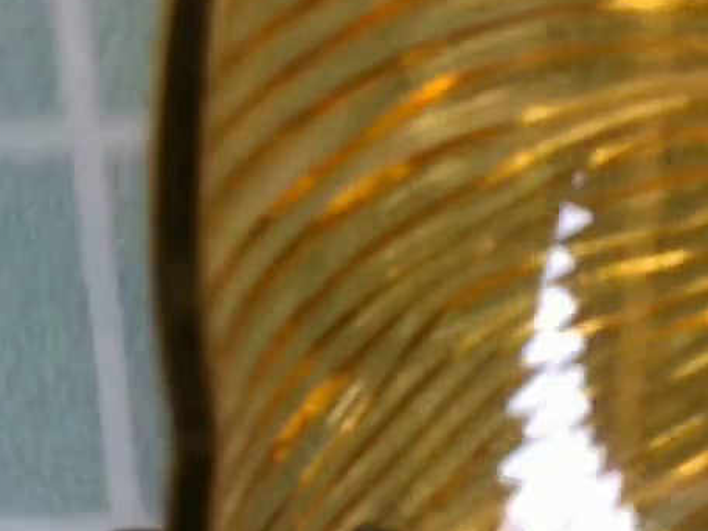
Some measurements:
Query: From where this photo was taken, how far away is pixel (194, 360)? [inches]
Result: 4.8 in
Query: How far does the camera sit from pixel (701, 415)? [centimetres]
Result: 13.4 cm
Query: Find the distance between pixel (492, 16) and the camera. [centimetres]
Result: 11.8 cm
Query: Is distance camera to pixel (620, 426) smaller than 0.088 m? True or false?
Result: false
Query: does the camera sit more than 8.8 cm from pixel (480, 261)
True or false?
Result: true
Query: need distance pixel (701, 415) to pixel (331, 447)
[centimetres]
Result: 3.5 cm
